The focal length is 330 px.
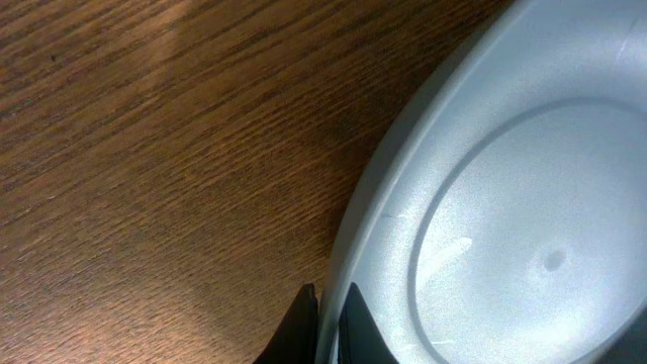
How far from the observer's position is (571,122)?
10.2 centimetres

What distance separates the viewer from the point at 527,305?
12.1cm

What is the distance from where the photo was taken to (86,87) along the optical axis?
83 millimetres

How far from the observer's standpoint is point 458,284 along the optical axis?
0.364ft

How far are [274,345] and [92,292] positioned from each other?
68 millimetres

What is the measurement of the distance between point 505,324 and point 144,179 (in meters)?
0.13

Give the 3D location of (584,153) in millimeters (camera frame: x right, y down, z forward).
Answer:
(88, -9, 108)

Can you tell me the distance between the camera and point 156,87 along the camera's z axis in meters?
0.09

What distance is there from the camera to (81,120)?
0.08 meters

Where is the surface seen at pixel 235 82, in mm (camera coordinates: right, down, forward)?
(-23, -27, 89)

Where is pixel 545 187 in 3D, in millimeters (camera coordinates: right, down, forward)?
(75, 2, 108)

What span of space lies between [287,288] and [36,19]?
0.321 ft

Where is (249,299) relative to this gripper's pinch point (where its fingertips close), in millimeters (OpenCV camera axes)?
(-23, 4, 11)

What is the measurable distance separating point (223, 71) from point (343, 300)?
6.7 cm

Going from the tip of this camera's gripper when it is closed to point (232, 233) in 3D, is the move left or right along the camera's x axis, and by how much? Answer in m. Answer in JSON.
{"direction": "left", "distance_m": 0.027}

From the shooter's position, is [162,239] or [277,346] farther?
[162,239]

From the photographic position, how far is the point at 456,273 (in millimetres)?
109

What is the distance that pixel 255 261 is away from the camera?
0.10m

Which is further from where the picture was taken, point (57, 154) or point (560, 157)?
point (560, 157)

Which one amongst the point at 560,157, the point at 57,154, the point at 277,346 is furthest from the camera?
the point at 560,157

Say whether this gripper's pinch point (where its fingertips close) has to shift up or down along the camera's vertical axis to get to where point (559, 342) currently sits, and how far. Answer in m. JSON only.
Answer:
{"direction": "down", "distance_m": 0.030}

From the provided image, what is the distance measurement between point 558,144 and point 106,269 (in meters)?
0.14

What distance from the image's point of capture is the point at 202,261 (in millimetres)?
100

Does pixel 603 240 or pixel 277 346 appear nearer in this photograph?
pixel 277 346

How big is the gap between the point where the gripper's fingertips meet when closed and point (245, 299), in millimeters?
27

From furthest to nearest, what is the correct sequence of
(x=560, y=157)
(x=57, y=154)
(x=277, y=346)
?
(x=560, y=157) → (x=57, y=154) → (x=277, y=346)
